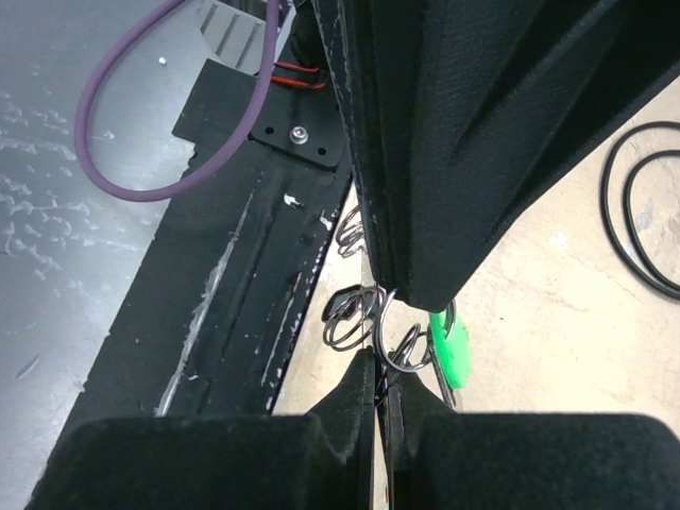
(1) How far does the camera sit from the point at [664, 36]? I need it in cm. Roughly is fine.
Solution: Estimated at 7 cm.
(2) How far does the camera sit from the point at [507, 400]? I need it in cm. Roughly is fine.
Solution: Estimated at 33 cm.
(3) How far does the camera sit from the point at [626, 387]? I need it in cm. Roughly is fine.
Solution: Estimated at 35 cm.
(4) How far does the camera sit from the point at [207, 265]? I need it in cm. Roughly is fine.
Solution: Estimated at 32 cm.
(5) How far does the camera sit from the point at [387, 182]? I need it in cm. Roughly is fine.
Solution: Estimated at 8 cm.
(6) How far does the camera sit from the point at [579, 54]? I need it in cm. Roughly is fine.
Solution: Estimated at 8 cm.
